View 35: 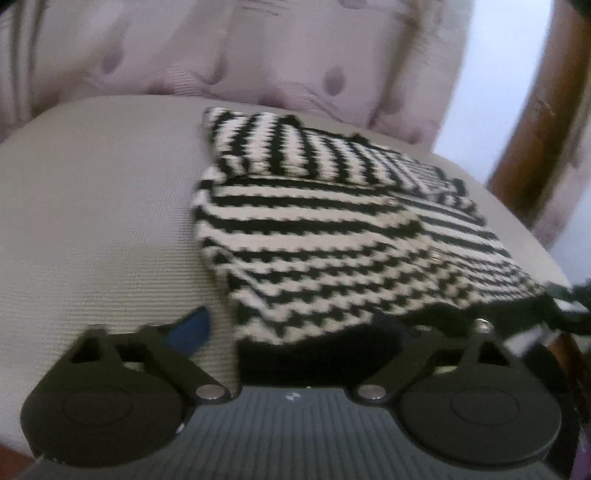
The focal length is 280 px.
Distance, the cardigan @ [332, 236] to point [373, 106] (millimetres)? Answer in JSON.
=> {"value_mm": 547}
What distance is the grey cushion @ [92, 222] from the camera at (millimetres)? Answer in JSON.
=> {"value_mm": 192}
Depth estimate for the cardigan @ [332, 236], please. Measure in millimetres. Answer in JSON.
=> {"value_mm": 231}
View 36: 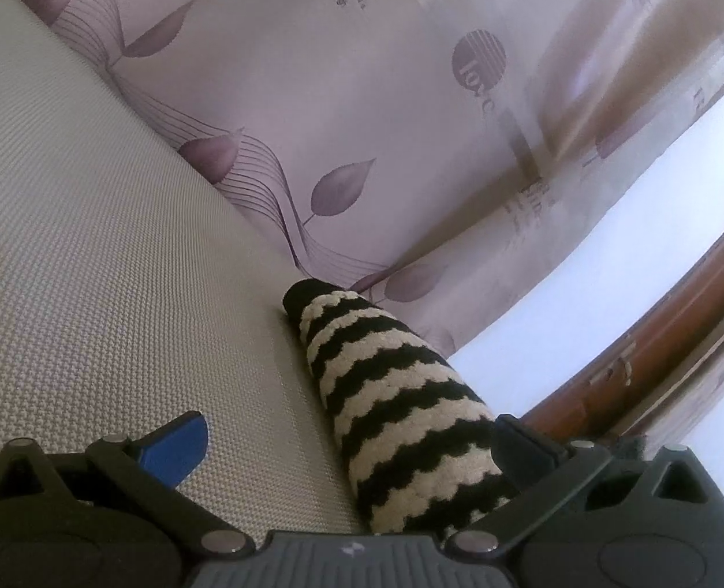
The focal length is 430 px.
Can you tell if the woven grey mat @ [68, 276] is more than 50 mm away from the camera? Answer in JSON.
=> {"value": true}
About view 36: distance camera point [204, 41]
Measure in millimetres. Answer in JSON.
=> {"value_mm": 344}
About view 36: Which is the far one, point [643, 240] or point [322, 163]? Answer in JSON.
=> {"value": "point [643, 240]"}
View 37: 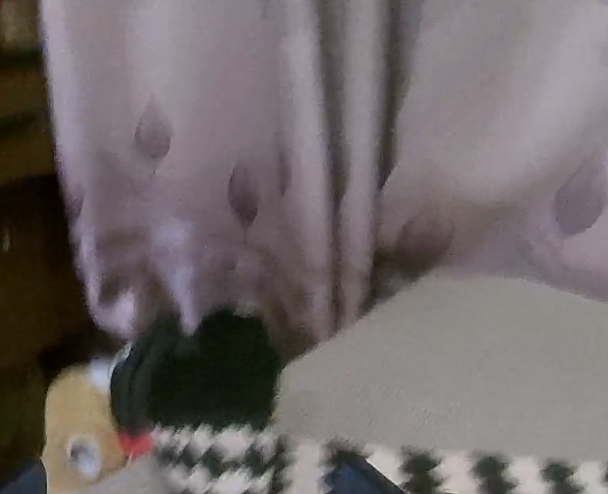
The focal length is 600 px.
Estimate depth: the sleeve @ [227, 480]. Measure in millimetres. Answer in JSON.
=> {"value_mm": 272}
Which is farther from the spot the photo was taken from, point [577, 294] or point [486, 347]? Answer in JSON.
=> {"value": "point [577, 294]"}
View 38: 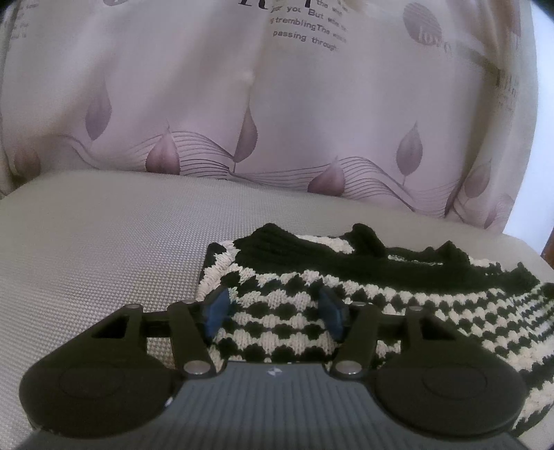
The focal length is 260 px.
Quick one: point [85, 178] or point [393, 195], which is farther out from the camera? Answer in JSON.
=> {"value": "point [393, 195]"}
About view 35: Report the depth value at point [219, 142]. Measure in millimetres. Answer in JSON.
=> {"value_mm": 293}
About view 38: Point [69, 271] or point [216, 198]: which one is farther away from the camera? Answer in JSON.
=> {"value": "point [216, 198]"}
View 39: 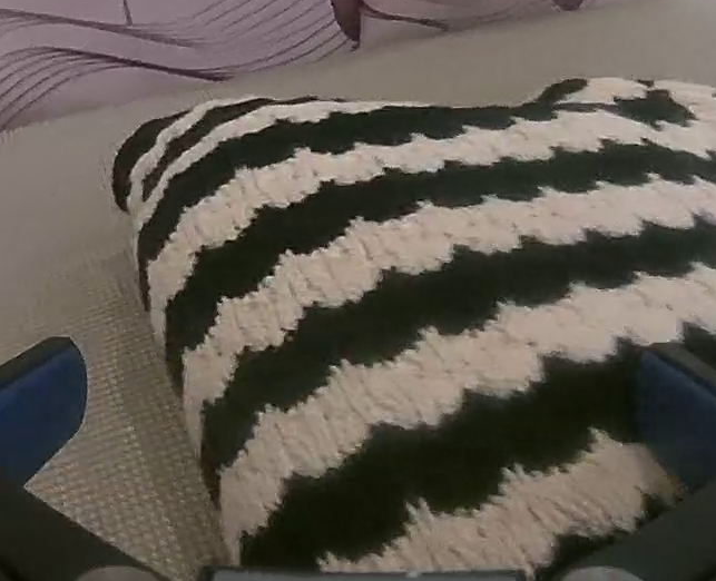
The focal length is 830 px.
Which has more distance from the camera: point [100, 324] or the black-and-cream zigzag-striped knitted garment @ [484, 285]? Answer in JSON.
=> {"value": "point [100, 324]"}
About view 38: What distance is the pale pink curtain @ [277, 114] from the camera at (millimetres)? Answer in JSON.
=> {"value_mm": 332}
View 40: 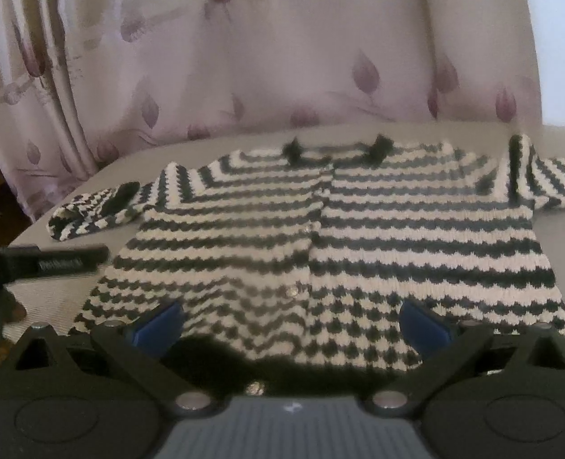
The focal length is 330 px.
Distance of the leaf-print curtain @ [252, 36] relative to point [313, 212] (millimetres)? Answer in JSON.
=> {"value_mm": 442}
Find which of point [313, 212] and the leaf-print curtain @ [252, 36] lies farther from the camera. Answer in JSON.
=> {"value": "leaf-print curtain @ [252, 36]"}
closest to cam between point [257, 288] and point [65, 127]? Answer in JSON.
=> {"value": "point [257, 288]"}
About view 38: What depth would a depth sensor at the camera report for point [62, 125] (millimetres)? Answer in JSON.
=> {"value_mm": 300}
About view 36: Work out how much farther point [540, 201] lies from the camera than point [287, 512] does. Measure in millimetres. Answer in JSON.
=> {"value_mm": 425}
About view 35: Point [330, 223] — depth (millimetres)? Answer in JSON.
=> {"value_mm": 245}
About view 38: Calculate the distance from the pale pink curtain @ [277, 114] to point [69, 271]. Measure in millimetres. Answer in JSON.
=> {"value_mm": 310}
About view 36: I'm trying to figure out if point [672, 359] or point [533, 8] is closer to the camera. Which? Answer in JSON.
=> {"value": "point [533, 8]"}
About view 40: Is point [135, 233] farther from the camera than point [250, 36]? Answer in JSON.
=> {"value": false}
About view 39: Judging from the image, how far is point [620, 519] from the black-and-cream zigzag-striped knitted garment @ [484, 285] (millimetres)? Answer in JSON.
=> {"value_mm": 63}
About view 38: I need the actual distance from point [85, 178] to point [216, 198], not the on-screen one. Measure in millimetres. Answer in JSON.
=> {"value_mm": 225}
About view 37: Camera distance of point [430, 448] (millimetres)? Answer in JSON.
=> {"value_mm": 315}
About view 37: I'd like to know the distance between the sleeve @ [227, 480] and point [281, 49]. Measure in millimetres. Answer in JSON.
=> {"value_mm": 447}
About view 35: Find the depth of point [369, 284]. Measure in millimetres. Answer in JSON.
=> {"value_mm": 197}
